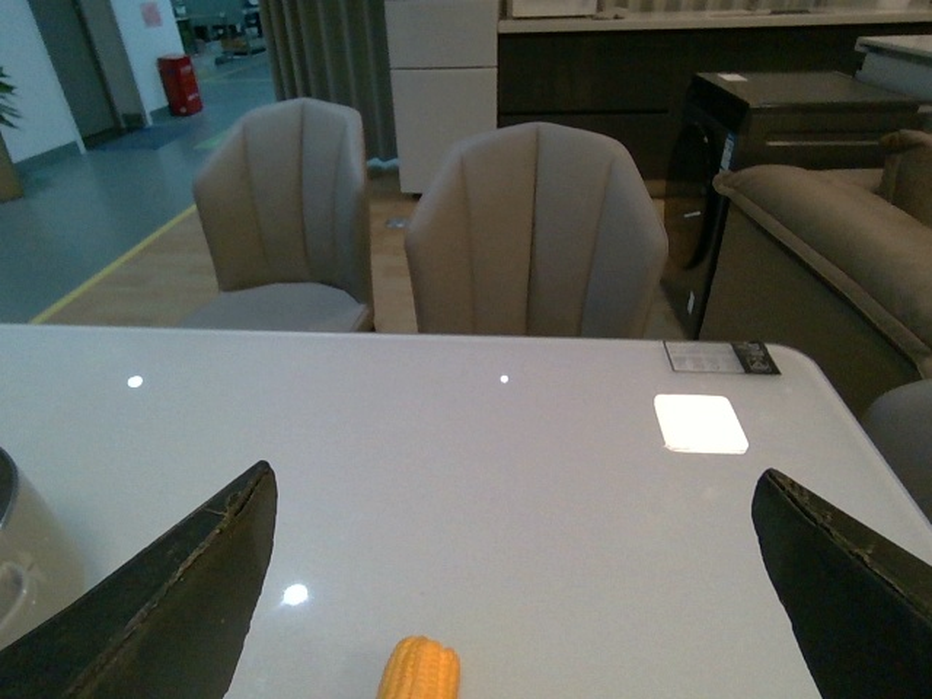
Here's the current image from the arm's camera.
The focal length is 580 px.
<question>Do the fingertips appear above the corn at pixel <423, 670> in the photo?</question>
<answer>yes</answer>
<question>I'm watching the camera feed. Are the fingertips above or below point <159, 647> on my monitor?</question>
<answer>above</answer>
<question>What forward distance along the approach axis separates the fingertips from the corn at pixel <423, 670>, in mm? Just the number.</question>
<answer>140</answer>
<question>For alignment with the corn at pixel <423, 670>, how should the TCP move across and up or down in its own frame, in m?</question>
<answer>left: 0.036, down: 0.284</answer>
